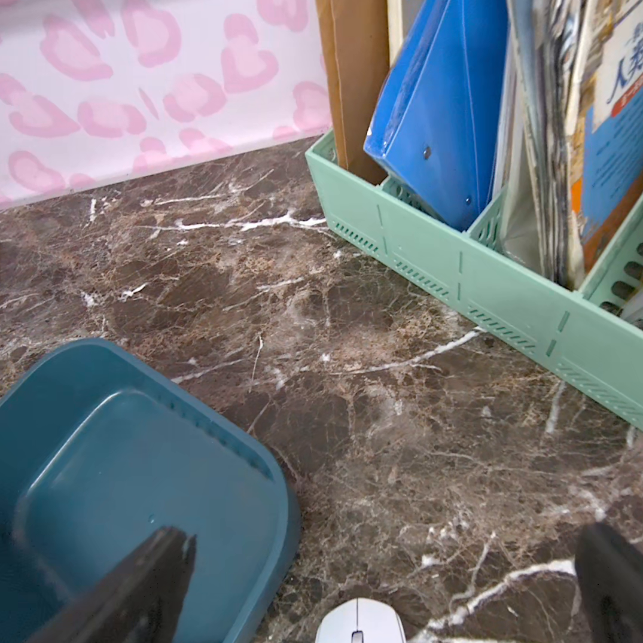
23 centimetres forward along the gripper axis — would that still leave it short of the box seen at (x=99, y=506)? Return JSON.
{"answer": false}
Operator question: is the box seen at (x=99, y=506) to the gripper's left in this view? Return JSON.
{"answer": true}
